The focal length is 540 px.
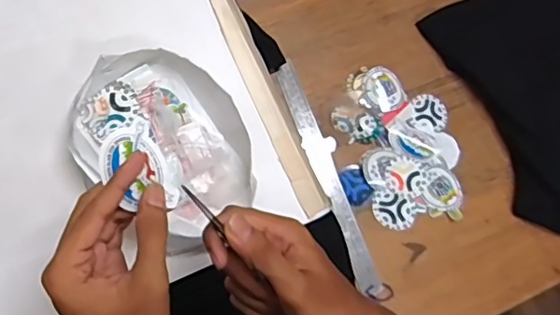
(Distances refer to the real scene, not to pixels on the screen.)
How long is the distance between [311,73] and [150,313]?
0.514 m

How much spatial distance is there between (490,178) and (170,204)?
0.564 meters

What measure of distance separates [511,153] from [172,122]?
0.494 metres

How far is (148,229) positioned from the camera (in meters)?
0.344

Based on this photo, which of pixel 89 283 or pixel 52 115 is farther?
pixel 52 115

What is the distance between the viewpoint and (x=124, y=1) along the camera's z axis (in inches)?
22.36

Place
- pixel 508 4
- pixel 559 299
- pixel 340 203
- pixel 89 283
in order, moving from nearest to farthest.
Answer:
pixel 89 283, pixel 340 203, pixel 508 4, pixel 559 299

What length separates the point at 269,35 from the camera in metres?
0.767

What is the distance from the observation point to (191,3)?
579 millimetres

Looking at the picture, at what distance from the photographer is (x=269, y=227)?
1.319ft

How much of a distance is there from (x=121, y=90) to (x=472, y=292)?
529 mm

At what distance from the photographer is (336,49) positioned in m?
0.804

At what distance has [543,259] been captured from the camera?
0.802 meters

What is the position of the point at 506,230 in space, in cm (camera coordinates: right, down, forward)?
(28.5, 9.0, 79.6)

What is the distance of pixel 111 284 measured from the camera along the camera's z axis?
1.101 feet

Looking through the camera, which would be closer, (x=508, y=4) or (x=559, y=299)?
(x=508, y=4)

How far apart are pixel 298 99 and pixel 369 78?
0.104 metres

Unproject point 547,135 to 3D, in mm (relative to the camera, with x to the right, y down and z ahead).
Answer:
(343, -35, 798)

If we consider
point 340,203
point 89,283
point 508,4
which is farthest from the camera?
point 508,4

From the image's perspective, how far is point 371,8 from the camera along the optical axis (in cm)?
82.1

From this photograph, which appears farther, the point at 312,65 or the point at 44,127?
the point at 312,65

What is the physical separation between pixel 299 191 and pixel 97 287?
0.941ft

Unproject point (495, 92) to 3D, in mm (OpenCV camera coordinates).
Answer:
(287, -95, 811)
